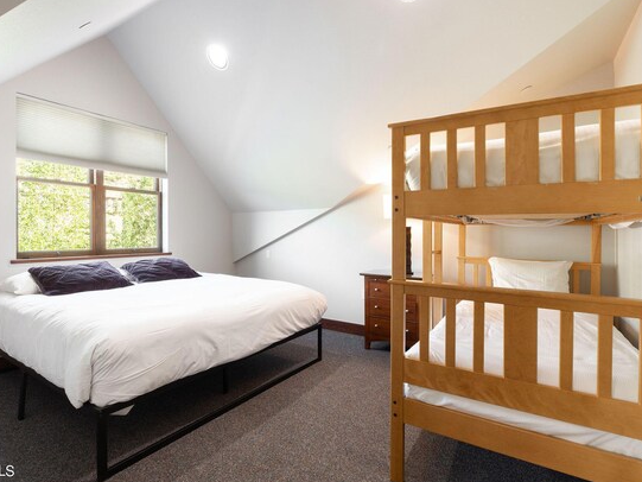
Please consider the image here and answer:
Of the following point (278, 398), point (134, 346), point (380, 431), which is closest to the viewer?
point (134, 346)

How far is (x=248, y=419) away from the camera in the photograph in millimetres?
2117

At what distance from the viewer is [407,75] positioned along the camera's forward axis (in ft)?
8.90

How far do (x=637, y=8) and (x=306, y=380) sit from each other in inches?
133

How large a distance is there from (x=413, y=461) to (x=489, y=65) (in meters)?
2.58

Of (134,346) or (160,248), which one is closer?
(134,346)

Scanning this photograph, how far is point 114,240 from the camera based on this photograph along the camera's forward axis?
12.4 feet

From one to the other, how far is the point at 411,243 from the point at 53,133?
368cm

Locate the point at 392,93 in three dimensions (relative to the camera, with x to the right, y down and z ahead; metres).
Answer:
(0.58, -1.22, 2.86)

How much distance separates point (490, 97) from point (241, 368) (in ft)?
9.88

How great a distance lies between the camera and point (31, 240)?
124 inches

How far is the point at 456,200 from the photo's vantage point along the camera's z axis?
148 cm

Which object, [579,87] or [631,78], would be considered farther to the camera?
[579,87]

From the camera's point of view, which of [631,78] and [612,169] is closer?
[612,169]

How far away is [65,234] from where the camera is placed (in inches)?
134

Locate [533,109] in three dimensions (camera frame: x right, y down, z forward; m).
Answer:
(0.81, -0.50, 1.34)

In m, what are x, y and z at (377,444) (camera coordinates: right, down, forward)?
(0.31, 1.11, 1.89)

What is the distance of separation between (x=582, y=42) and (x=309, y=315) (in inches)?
111

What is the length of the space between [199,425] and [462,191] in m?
1.94

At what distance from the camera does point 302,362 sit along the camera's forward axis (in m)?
3.07

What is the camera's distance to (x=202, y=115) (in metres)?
3.90

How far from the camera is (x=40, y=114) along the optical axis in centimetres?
311

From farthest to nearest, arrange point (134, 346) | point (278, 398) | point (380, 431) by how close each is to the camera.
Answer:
point (278, 398)
point (380, 431)
point (134, 346)
